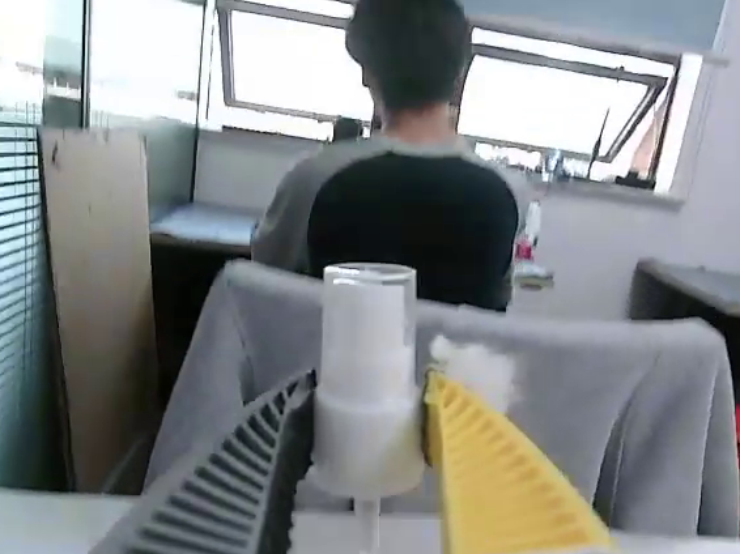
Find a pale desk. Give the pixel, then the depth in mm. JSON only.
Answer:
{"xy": [721, 290], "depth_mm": 1776}

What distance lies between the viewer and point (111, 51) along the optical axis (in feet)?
4.220

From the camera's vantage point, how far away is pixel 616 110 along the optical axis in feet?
6.729

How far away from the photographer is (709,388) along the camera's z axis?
1.771 feet

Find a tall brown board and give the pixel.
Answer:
(93, 306)

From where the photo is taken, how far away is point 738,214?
6.698 ft

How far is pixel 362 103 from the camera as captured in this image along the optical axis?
2104 millimetres

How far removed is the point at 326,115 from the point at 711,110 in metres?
1.319

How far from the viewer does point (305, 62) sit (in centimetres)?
208.0

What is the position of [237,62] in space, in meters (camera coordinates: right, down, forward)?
(-0.468, -0.759, 2.086)

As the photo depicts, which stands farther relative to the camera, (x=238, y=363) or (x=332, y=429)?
(x=238, y=363)

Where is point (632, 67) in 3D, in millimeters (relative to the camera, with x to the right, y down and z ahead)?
(903, -723, 2011)

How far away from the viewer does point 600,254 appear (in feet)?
6.843

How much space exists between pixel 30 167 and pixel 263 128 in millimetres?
1200

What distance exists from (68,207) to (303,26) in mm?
1219

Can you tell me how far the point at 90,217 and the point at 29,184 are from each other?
0.218 metres

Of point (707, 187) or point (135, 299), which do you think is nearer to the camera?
point (135, 299)

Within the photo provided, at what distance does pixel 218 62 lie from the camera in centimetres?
208.7

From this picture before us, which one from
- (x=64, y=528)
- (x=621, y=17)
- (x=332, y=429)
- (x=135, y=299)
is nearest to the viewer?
(x=332, y=429)
